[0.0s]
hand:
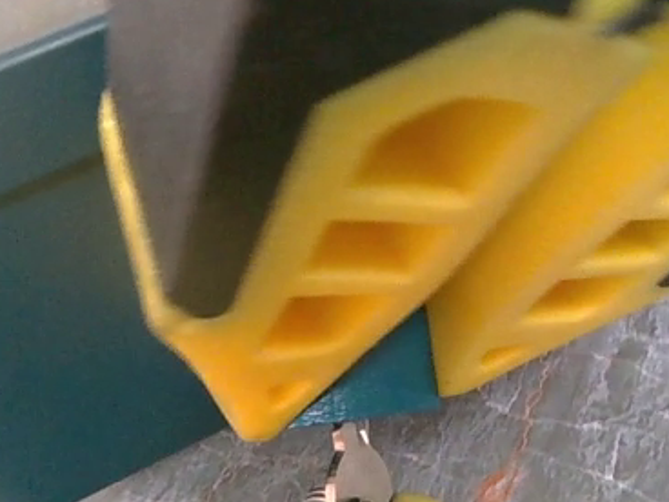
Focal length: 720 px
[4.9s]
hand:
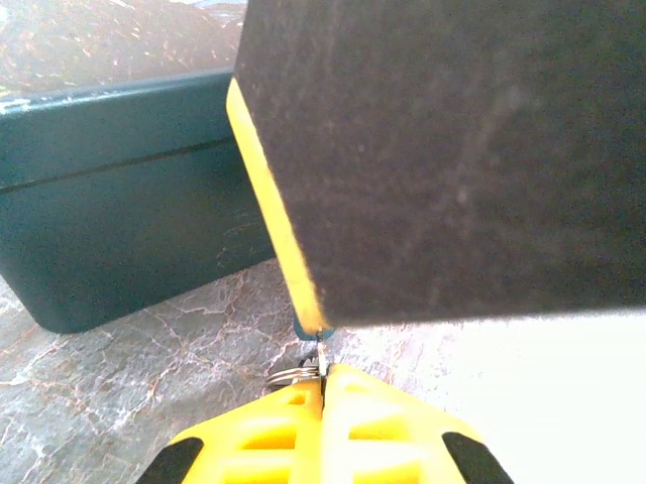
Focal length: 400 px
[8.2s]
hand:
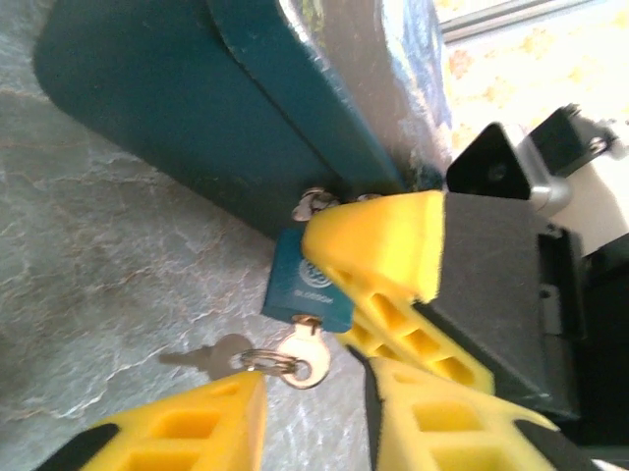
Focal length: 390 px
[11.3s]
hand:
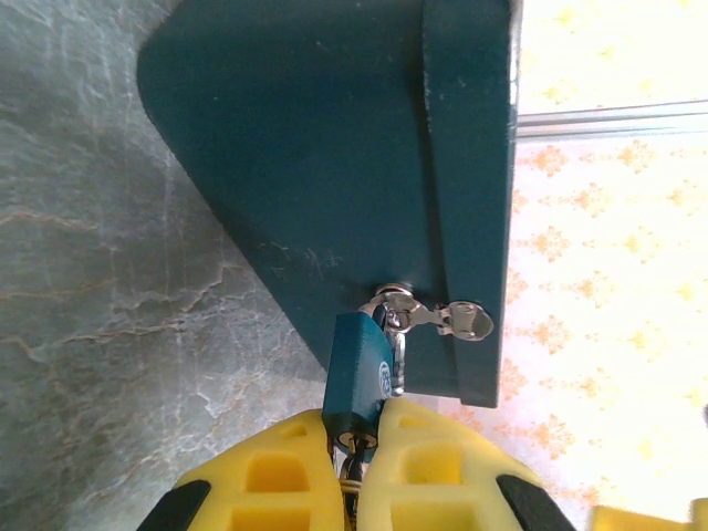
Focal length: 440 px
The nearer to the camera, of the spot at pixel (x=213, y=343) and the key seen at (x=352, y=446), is the key seen at (x=352, y=446).
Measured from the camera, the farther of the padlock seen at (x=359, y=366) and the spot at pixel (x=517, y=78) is the padlock seen at (x=359, y=366).
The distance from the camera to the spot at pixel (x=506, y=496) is 5.5 cm.
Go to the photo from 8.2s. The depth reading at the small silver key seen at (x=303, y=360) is 9.8 cm.
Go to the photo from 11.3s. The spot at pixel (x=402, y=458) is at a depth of 6.6 cm.
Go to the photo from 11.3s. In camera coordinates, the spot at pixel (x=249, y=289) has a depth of 13.4 cm.
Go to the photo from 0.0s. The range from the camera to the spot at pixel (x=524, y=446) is 13.8 cm.
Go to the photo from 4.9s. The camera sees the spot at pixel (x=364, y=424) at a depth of 6.9 cm.
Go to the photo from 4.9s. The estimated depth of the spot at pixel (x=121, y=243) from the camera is 10.6 cm.
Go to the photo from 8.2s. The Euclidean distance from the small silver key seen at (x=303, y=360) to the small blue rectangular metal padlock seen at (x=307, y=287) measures 1.9 cm.
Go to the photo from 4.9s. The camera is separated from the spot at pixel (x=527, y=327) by 14.5 cm.
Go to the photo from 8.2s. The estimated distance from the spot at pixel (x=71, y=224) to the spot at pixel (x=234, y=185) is 5.1 cm.
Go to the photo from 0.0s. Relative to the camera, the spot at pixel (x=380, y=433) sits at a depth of 15.0 cm.
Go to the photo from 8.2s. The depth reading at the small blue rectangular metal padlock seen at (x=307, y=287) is 10.6 cm.
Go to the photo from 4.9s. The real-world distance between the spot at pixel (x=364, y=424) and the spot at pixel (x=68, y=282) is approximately 8.4 cm.
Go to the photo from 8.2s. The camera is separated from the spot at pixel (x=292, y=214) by 15.1 cm.
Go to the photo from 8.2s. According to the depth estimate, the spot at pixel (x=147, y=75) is 8.4 cm from the camera.
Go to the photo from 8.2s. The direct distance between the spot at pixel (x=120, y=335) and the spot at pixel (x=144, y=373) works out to 1.6 cm.
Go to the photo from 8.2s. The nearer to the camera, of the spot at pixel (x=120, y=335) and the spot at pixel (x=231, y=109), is the spot at pixel (x=231, y=109).
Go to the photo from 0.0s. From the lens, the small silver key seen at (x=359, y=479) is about 9.1 cm away.
